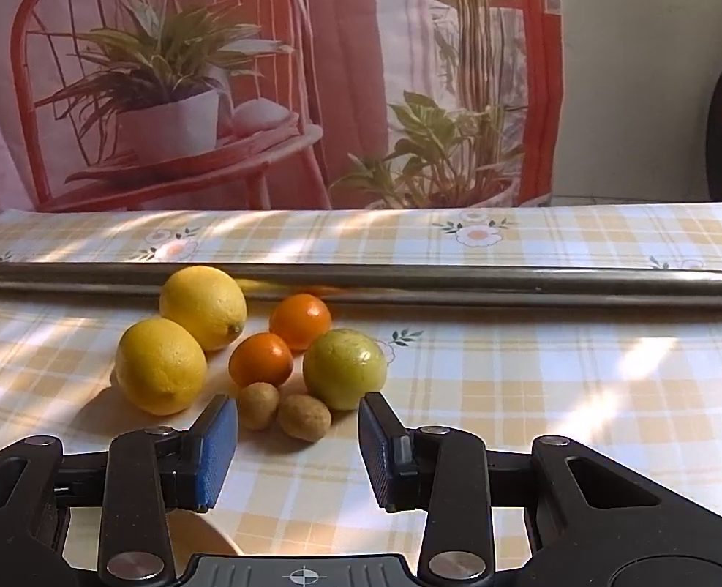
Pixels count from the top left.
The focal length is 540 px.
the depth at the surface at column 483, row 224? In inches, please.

~18.7 inches

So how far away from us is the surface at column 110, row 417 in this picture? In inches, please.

~12.6 inches

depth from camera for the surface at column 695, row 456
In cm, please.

~25.8 centimetres

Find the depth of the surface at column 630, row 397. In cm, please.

~29.9 centimetres

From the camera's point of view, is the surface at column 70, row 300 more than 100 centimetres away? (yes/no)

no

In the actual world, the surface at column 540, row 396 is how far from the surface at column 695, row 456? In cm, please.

~10.3 centimetres

